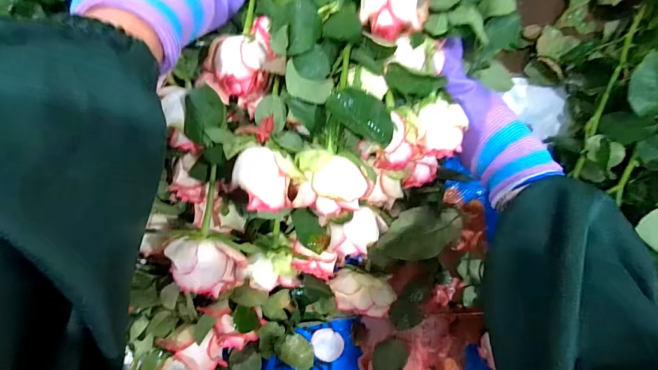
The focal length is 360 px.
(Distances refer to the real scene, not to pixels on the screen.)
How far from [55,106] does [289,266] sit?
23.2cm

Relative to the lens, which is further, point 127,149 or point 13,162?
point 127,149

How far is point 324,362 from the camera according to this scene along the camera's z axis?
400 millimetres

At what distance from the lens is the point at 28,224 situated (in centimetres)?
13.8

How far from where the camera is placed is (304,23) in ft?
0.92

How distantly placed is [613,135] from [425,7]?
221 mm

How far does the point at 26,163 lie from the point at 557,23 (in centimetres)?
53.1

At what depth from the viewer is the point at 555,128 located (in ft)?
1.39

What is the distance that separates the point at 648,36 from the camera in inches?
14.18

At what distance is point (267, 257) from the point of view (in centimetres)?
34.2

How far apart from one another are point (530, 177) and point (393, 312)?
0.21 metres

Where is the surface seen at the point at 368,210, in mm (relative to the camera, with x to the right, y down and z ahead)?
(36, 23, 322)

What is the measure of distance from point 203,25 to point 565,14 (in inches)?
16.72

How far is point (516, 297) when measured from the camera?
23.9 cm

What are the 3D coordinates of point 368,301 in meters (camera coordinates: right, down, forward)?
(0.038, 0.113, 0.344)

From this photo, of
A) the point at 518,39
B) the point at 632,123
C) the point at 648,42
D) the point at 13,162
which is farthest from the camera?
the point at 518,39

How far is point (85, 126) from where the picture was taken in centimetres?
16.0

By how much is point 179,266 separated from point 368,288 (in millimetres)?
173

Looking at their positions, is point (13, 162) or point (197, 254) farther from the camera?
point (197, 254)

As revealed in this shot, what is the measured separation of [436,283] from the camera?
0.41 metres

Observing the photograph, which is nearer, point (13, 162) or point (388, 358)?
point (13, 162)

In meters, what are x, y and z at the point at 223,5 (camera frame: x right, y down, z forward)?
(-0.083, -0.142, 0.281)

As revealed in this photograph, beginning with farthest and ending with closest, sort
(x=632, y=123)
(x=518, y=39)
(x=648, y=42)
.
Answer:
(x=518, y=39) → (x=648, y=42) → (x=632, y=123)
